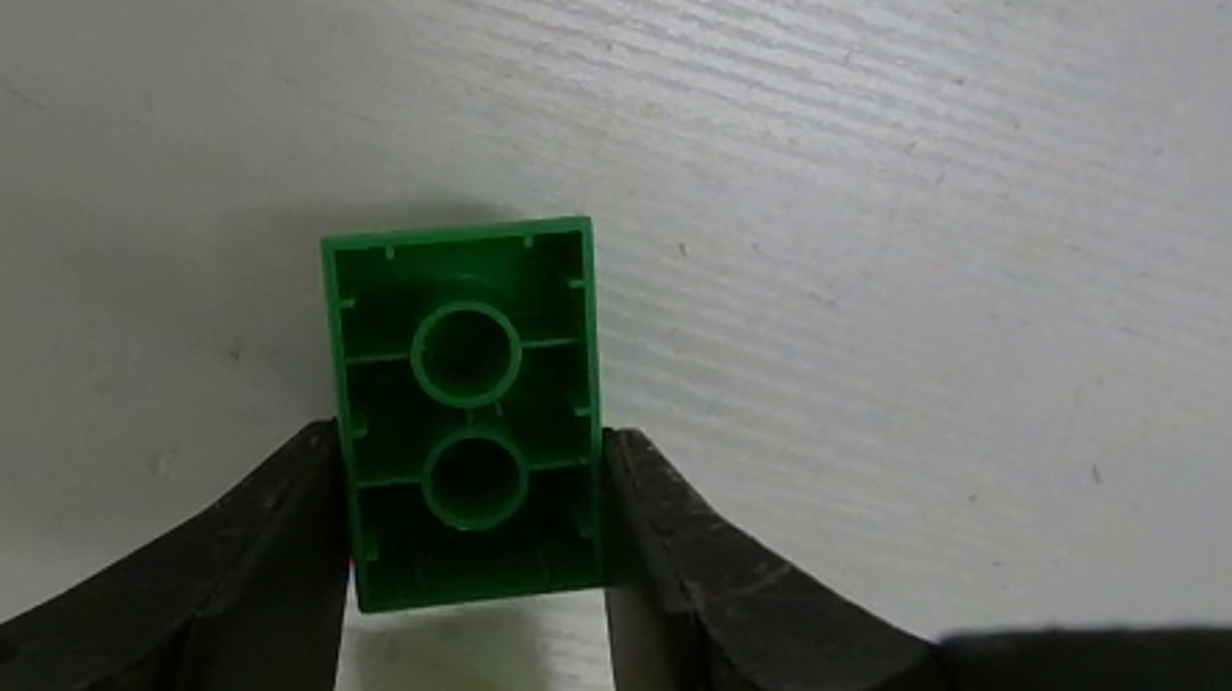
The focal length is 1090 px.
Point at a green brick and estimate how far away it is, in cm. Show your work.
Pixel: (462, 328)
Opposite edges: (341, 425), (599, 404)
Apparent span = sqrt((599 - 341)**2 + (425 - 404)**2) = 259 px
Real span ~ 3.2 cm
Distance from the camera = focal length * real span / apparent span = 1090 * 3.2 / 259 = 13.5 cm
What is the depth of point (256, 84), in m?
0.141
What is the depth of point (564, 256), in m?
0.136
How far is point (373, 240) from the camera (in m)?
0.130
